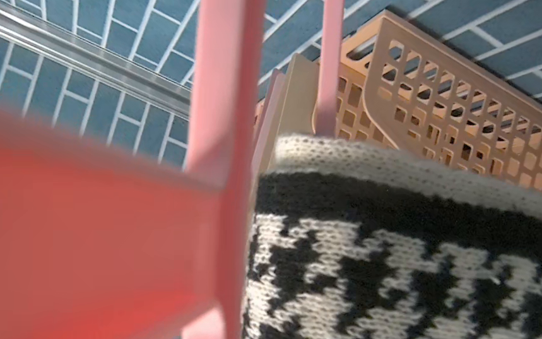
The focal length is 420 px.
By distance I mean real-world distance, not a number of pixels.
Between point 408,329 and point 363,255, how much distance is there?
0.033 m

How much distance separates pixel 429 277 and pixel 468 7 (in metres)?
0.294

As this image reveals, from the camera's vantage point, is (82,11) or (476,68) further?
(82,11)

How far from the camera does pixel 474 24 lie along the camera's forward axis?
1.376 ft

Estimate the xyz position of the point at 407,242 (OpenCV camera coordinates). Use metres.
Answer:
(0.051, 0.027, 0.172)

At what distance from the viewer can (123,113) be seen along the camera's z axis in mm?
647

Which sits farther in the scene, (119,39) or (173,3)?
(119,39)

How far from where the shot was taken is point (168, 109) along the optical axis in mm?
672

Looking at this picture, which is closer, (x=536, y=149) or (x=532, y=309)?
(x=532, y=309)

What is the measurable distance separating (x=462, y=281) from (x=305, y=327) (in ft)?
0.216

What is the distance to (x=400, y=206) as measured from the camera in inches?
6.84

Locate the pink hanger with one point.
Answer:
(221, 62)

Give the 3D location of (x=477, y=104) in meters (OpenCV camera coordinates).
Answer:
(0.190, -0.051, 0.464)

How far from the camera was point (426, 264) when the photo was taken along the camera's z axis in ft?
0.570

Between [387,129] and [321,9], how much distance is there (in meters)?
0.122

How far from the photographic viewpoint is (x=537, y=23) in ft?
1.328

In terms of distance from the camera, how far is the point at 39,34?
0.580 m

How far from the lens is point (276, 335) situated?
15.6 centimetres
